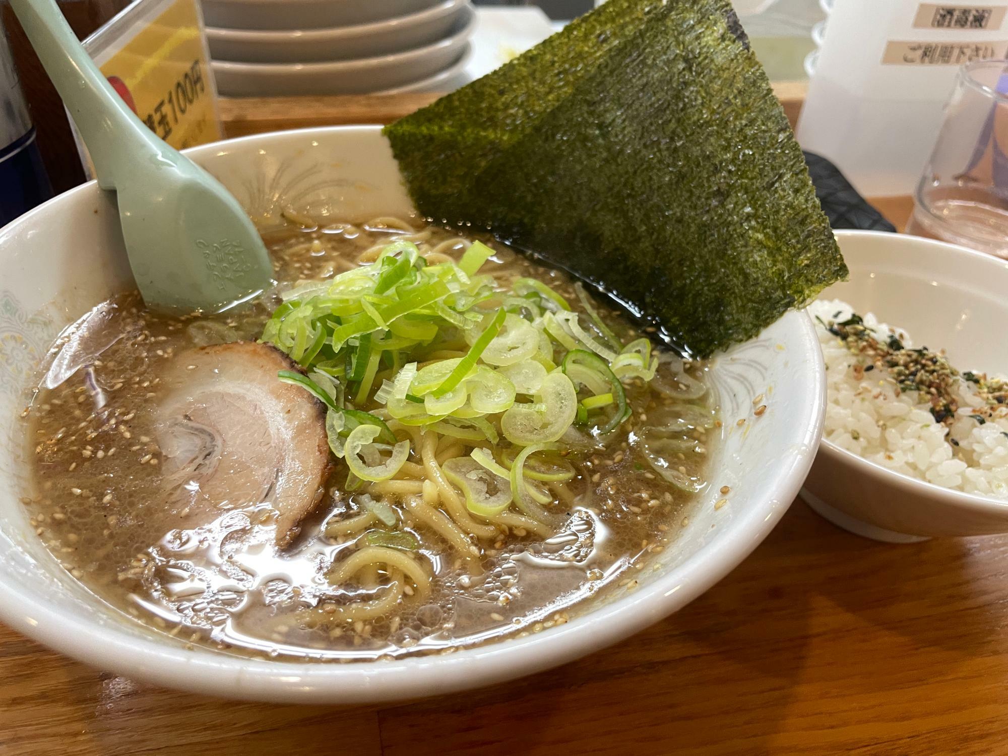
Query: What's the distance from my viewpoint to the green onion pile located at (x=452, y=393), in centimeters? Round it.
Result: Roughly 25cm
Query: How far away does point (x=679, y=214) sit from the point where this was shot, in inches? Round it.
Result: Roughly 12in
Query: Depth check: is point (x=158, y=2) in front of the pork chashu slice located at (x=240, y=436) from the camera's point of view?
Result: No
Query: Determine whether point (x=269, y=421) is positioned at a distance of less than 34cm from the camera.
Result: Yes
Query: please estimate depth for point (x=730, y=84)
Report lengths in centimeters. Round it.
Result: Roughly 28cm
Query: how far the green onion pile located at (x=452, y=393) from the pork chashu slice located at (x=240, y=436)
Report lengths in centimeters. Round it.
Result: Roughly 6cm
